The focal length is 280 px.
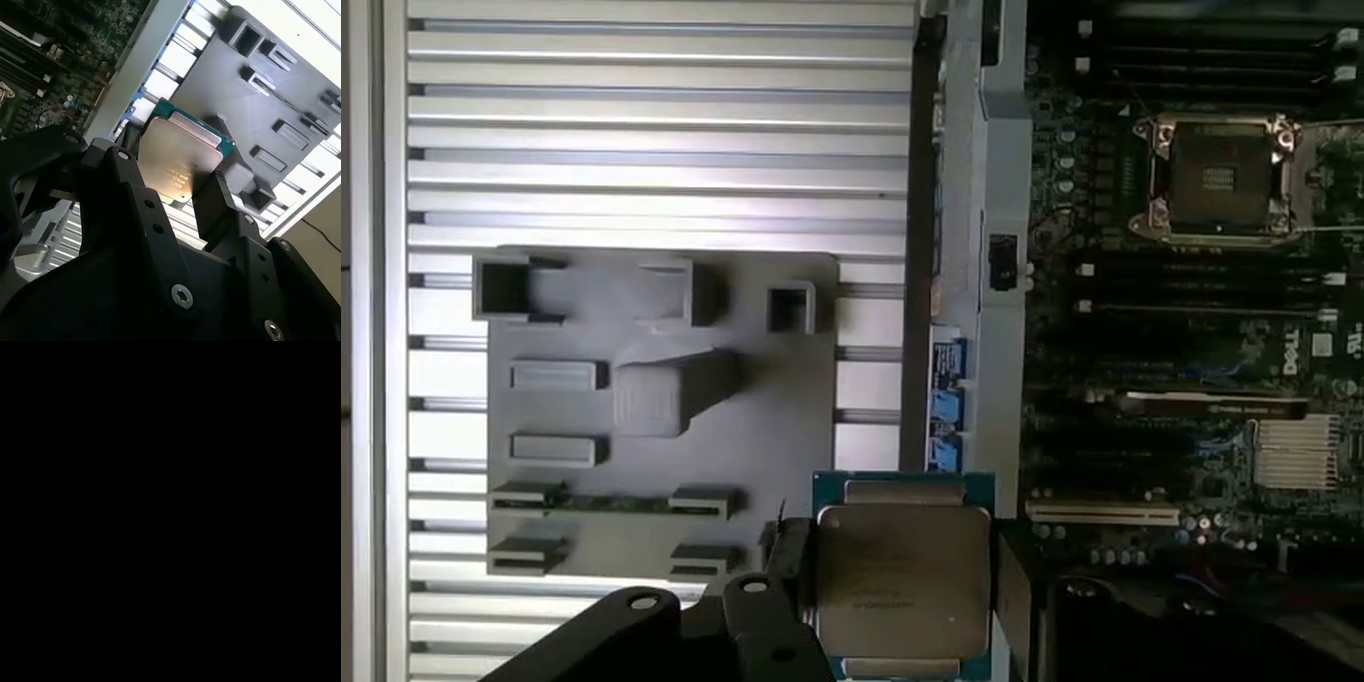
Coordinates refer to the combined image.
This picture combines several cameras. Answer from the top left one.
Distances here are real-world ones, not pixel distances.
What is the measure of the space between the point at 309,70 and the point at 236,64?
94 mm

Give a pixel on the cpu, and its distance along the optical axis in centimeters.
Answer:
(182,160), 14.2 centimeters

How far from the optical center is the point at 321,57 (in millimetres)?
359

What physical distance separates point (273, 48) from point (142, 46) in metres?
0.20

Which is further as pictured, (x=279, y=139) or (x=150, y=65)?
(x=279, y=139)

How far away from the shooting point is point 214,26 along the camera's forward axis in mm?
333

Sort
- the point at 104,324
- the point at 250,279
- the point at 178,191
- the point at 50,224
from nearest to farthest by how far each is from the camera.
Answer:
the point at 104,324, the point at 250,279, the point at 178,191, the point at 50,224

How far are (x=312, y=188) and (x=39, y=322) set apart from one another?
0.49 m

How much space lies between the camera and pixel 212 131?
0.447 feet

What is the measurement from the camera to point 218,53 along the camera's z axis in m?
0.34

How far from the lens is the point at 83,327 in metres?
0.06

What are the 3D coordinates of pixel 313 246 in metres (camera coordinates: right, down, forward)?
(0.861, 0.460, 1.700)

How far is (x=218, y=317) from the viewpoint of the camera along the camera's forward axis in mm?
70

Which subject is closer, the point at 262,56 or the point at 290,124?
the point at 262,56

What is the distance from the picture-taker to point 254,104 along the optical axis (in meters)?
0.38

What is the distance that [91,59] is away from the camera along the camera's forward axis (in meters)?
0.33

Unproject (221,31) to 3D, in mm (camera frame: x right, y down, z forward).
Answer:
(60, -165, 333)

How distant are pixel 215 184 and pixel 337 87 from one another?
1.058 ft
